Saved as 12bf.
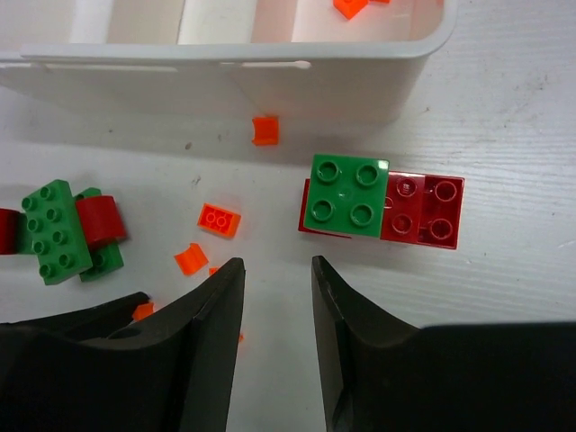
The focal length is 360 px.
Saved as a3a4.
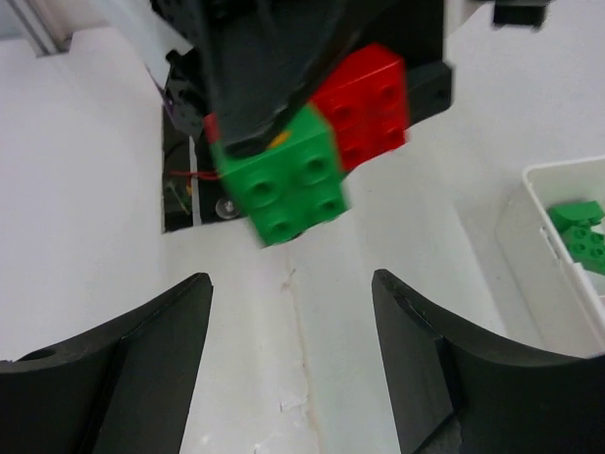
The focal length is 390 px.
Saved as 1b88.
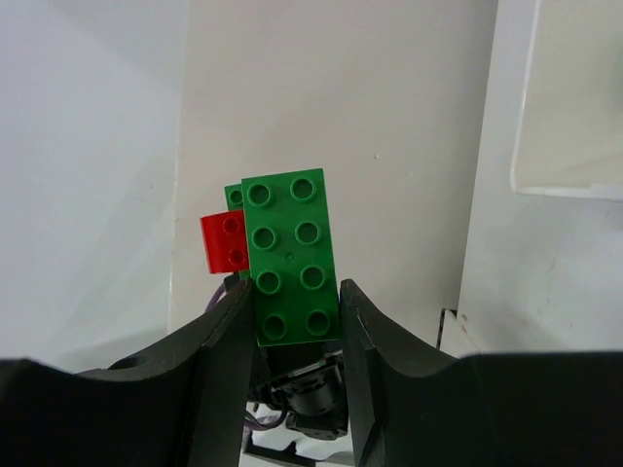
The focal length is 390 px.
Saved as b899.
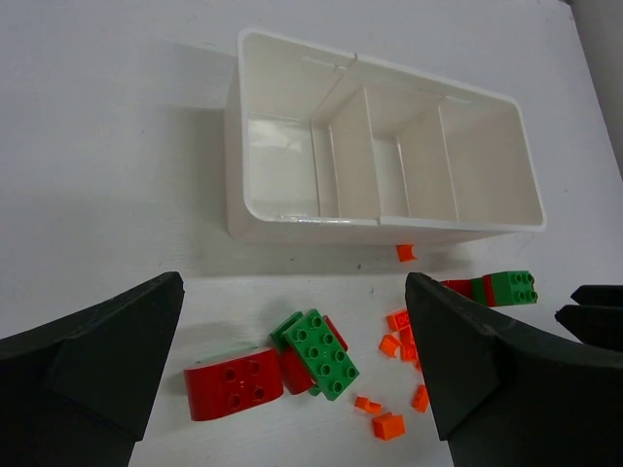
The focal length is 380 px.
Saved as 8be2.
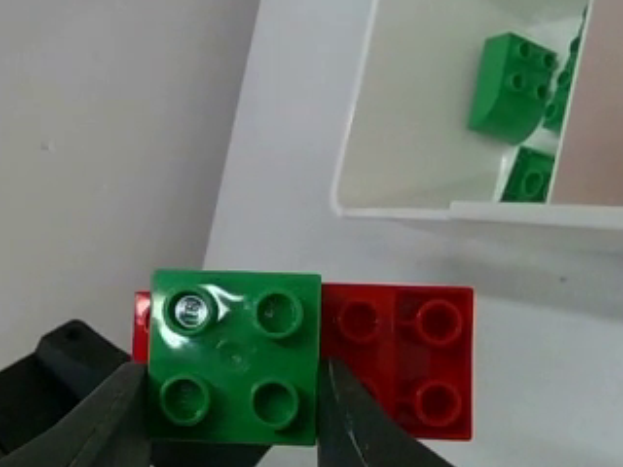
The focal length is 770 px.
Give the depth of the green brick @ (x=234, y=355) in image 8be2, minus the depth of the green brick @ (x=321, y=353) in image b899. -0.15 m
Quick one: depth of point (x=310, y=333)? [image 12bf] roughly 0.22 m
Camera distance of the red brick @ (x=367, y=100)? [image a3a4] roughly 0.12 m
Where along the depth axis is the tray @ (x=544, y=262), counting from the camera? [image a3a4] roughly 0.33 m
